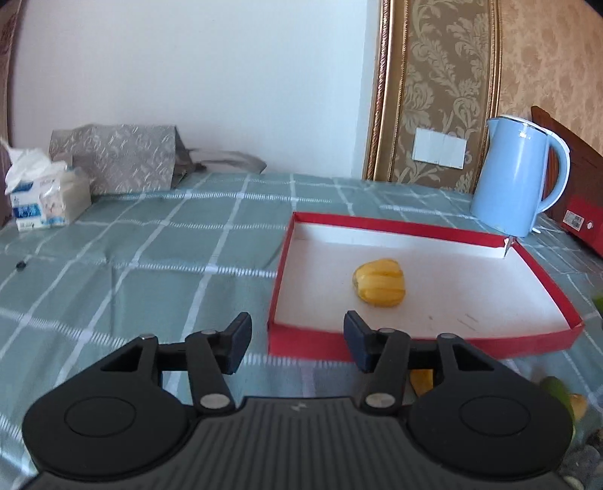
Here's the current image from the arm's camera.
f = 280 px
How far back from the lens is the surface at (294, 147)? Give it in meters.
0.733 m
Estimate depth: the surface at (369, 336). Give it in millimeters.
104 mm
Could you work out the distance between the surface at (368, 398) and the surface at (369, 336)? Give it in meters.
0.045 m
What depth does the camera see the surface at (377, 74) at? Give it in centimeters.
56.1 cm
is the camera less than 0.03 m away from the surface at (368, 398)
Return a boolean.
false
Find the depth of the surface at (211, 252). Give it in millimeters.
300 mm
